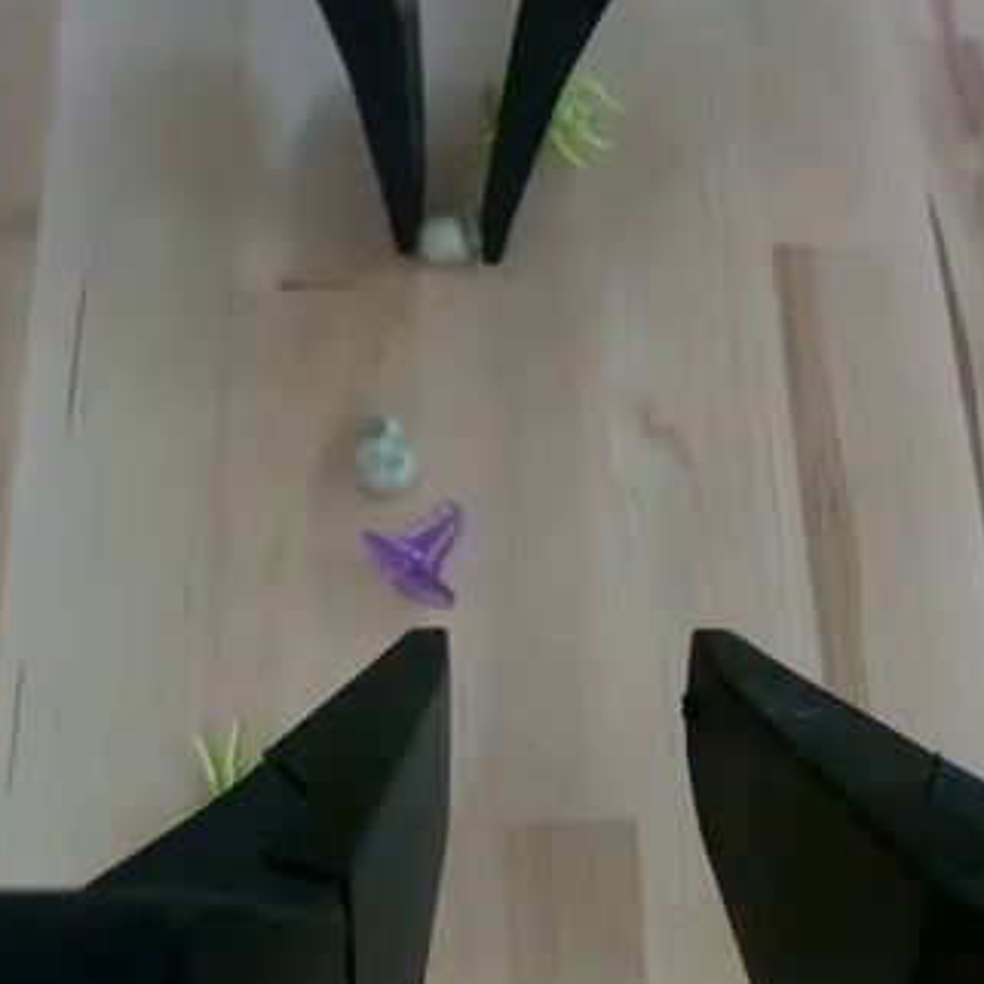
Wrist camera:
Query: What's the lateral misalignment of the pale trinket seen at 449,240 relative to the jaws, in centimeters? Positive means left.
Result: 2.2
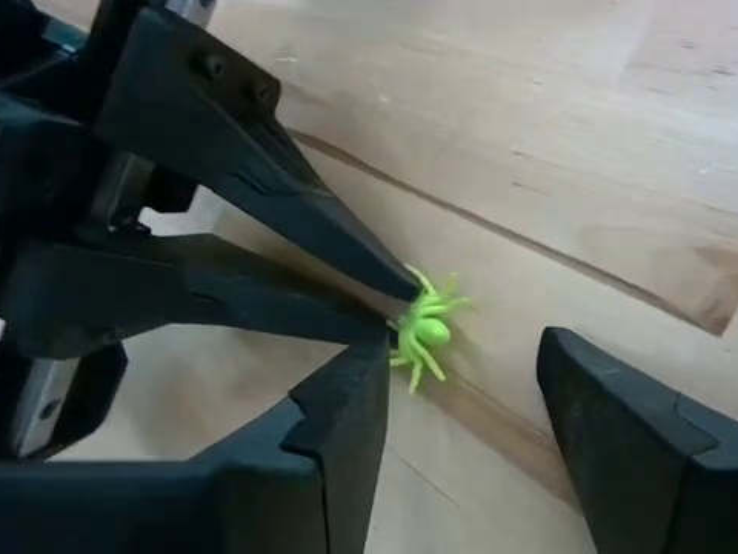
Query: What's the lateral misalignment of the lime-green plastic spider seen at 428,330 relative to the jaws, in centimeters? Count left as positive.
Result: 1.2
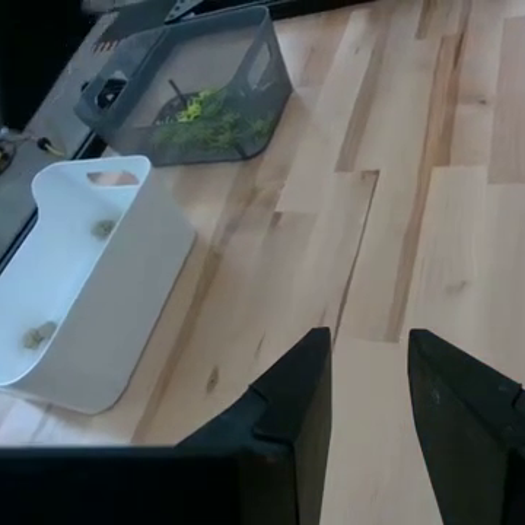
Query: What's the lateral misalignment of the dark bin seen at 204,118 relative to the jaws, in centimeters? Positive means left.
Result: 12.4
